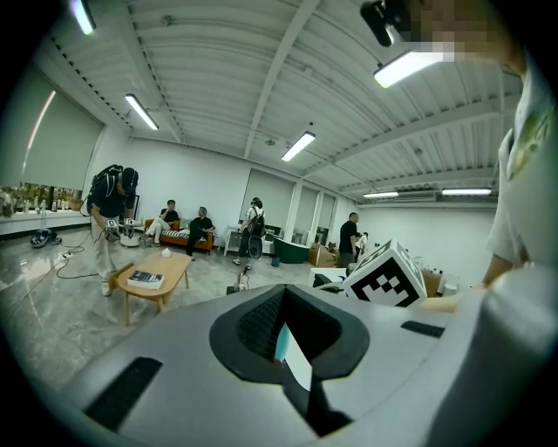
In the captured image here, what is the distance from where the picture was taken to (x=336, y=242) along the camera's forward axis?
473.5 centimetres

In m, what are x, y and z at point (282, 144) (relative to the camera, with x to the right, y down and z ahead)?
(0.015, -1.752, 2.726)

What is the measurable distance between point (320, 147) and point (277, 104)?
4.179ft

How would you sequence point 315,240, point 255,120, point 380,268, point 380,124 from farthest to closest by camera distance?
1. point 315,240
2. point 255,120
3. point 380,124
4. point 380,268

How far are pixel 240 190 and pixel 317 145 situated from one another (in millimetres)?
2273

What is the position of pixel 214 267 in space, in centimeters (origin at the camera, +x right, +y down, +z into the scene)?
(-124.6, 85.7, 224.4)

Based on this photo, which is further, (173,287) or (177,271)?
(177,271)

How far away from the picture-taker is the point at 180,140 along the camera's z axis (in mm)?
2535

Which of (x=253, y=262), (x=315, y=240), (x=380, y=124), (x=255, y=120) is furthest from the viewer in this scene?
(x=315, y=240)

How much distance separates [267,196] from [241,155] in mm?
1365

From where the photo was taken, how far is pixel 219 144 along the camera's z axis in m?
3.003

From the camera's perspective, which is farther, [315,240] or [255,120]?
[315,240]

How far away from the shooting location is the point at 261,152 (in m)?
3.243

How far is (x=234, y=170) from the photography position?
340.5 cm

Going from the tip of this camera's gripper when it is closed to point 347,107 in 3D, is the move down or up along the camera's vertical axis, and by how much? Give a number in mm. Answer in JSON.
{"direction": "up", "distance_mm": 1630}

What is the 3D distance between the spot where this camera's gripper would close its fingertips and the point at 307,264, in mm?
4051

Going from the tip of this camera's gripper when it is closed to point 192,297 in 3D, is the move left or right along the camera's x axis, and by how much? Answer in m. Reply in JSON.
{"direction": "left", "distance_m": 1.082}

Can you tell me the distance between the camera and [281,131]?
226.4cm

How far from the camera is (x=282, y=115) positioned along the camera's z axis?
183.4cm

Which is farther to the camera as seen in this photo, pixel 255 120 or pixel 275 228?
pixel 275 228

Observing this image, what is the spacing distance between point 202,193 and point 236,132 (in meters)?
1.756

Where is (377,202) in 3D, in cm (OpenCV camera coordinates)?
(365.8, -75.2, 431.7)

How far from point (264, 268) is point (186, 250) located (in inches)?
72.85

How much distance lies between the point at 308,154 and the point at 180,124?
10.108 ft

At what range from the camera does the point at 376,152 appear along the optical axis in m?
2.073

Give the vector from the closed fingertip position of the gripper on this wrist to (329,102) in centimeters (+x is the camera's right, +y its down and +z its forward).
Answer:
(64.2, -168.1, 126.0)

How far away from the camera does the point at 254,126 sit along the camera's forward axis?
1996 mm
